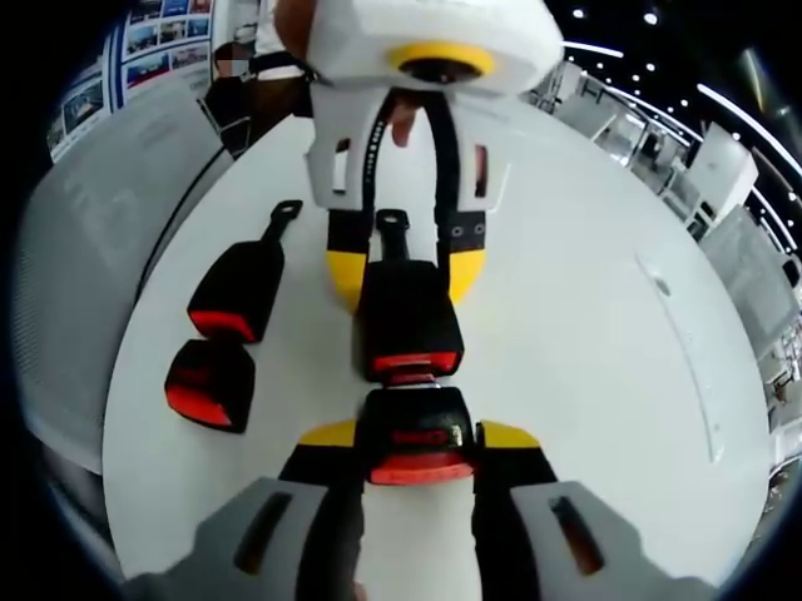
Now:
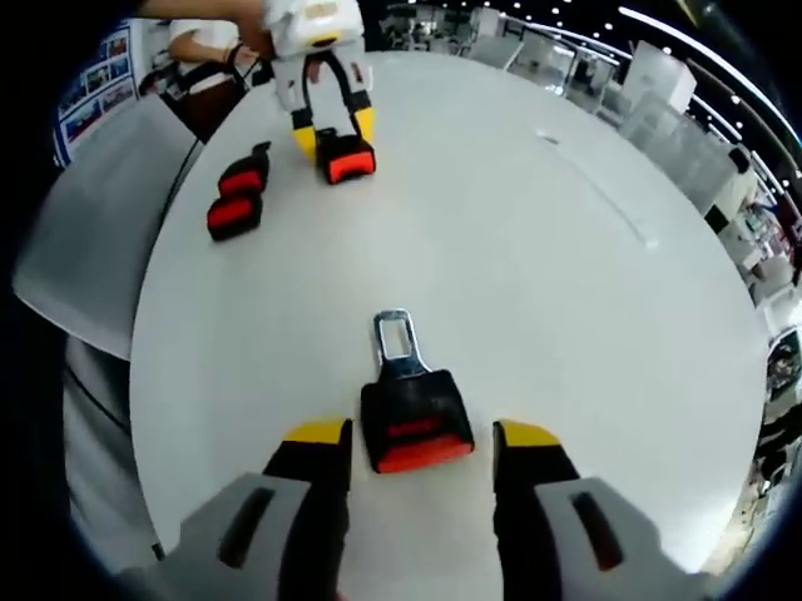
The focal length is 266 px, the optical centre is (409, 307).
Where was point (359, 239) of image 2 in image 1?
[398, 523]
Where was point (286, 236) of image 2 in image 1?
hidden
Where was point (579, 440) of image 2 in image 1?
out of view
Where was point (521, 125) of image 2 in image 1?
[635, 255]
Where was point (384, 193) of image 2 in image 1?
hidden
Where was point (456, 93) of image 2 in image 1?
[562, 175]
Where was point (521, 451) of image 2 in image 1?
on the gripper
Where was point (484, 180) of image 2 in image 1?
[597, 401]
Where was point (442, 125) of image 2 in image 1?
[556, 247]
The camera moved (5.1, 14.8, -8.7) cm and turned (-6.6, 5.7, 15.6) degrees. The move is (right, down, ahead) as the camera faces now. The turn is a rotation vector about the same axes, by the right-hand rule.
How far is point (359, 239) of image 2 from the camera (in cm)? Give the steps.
Match in image 1: (398, 523)
Lens distortion: too large to triangulate
Depth ≈ 19.9 cm
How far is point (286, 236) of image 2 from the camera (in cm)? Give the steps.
Match in image 1: hidden, so can't triangulate
Depth ≈ 19.9 cm
